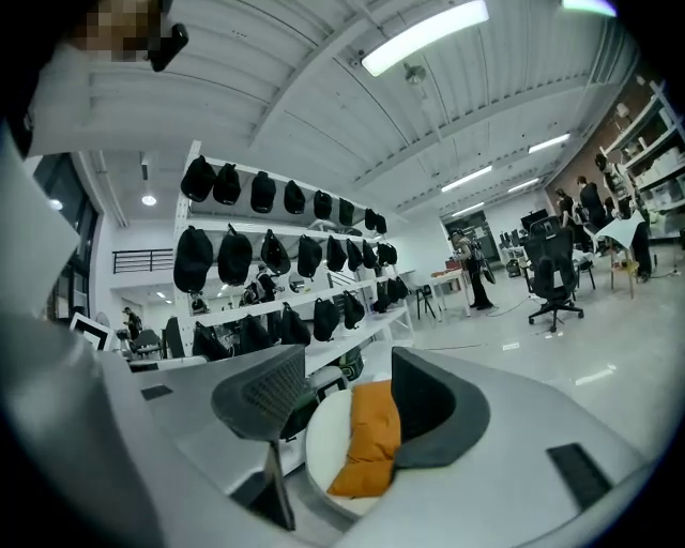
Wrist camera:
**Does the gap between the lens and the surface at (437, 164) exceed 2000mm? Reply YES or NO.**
YES.

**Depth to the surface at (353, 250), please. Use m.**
1.293

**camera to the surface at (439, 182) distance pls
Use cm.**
334.5

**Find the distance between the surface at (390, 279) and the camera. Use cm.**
167.7

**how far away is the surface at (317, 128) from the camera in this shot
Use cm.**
159.6

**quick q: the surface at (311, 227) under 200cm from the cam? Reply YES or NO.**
YES.

